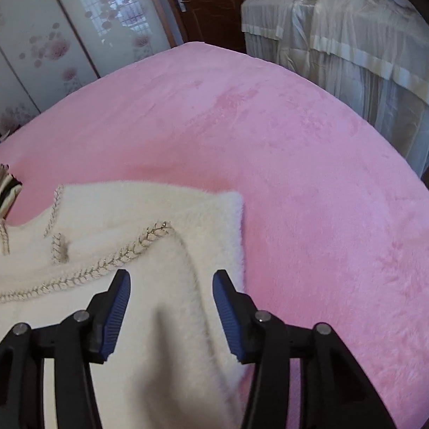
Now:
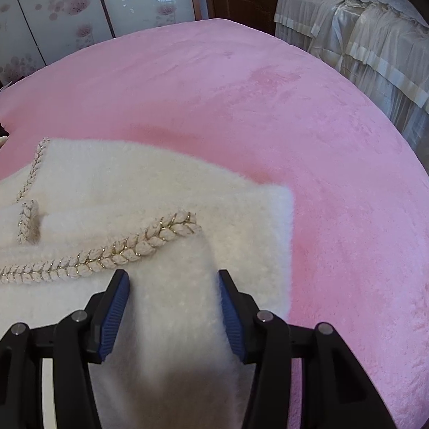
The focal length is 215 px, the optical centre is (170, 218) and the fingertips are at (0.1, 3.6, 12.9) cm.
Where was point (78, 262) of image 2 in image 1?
[98, 267]
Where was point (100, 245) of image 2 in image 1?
[112, 252]
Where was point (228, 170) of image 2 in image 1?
[196, 188]
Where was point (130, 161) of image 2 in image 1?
[129, 194]
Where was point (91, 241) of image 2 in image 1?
[106, 251]
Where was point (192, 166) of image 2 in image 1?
[172, 190]
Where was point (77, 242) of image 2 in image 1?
[97, 254]
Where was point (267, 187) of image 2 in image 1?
[220, 194]
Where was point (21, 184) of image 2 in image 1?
[46, 223]
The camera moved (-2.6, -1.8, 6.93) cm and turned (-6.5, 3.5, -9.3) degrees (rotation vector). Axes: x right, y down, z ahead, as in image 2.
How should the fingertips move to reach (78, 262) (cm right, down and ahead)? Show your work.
Same point in image 1: (98, 267)
Lens distortion: small
With the camera's turn undone = (98, 267) rotated by (6.5, -3.5, 9.3) degrees = (79, 229)
Parallax in y = 229 - 262 = -33 px
Pixels from centre = 229 - 218 = 11 px
Depth = (focal length × move down - pixels from centre × move ahead) / parallax = (215 × (-1.8) - 11 × 6.93) / (-33) = (-387 - 76.23) / (-33) = -463.23 / (-33) = 14.0 cm
Right of the camera ≈ -6.5 cm
Down from the camera ≈ 3.1 cm
Offset = (right, down, depth) - fingertips = (-6.5, 3.1, 14.0) - (0.1, 3.6, 12.9) = (-6.6, -0.5, 1.1) cm
Between the fingers? no
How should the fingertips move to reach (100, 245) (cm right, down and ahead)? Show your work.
Same point in image 1: (112, 252)
Lens distortion: small
With the camera's turn undone = (112, 252) rotated by (6.5, -3.5, 9.3) degrees = (95, 217)
Parallax in y = 217 - 245 = -28 px
Pixels from centre = 217 - 218 = -1 px
Depth = (focal length × move down - pixels from centre × move ahead) / parallax = (215 × (-1.8) - (-1) × 6.93) / (-28) = (-387 - (-6.93)) / (-28) = -380.07 / (-28) = 13.6 cm
Right of the camera ≈ -4.6 cm
Down from the camera ≈ 1.8 cm
Offset = (right, down, depth) - fingertips = (-4.6, 1.8, 13.6) - (0.1, 3.6, 12.9) = (-4.7, -1.8, 0.7) cm
Between the fingers? maybe
